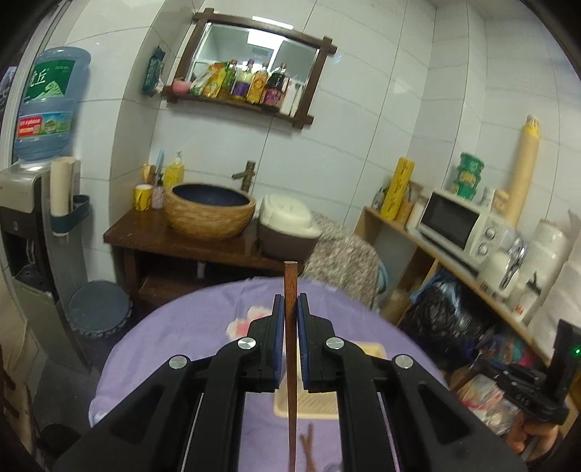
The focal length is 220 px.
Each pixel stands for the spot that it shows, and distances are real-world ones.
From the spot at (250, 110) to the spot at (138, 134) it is 52.8 cm.
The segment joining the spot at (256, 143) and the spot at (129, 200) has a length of 67.4 cm.
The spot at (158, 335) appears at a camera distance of 36.2 cm.
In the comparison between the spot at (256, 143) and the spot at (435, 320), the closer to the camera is the spot at (435, 320).
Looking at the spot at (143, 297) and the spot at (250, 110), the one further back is the spot at (250, 110).
